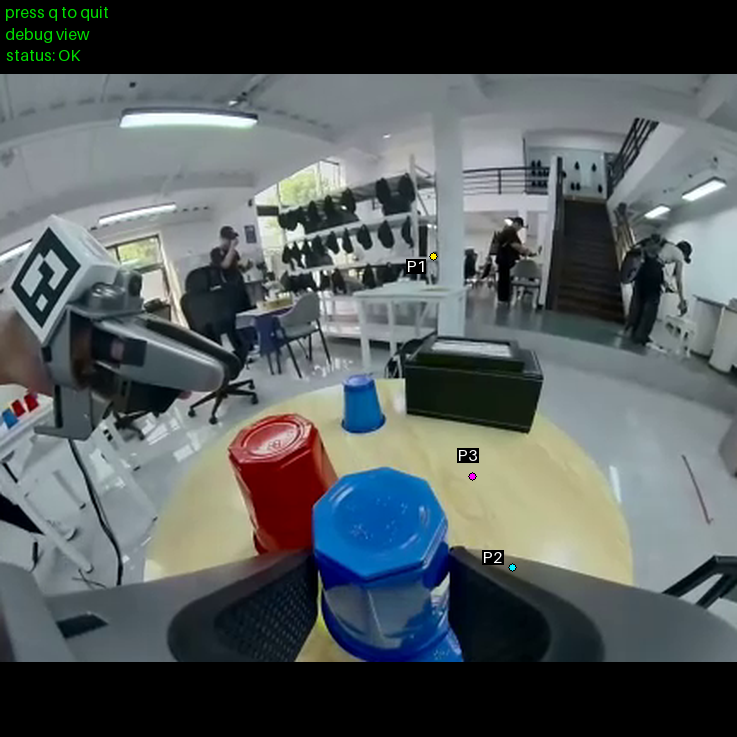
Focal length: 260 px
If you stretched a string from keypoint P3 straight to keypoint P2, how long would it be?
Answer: 26.8 cm
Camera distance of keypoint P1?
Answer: 277.3 cm
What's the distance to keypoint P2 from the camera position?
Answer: 4.4 cm
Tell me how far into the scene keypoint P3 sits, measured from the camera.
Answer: 28.1 cm
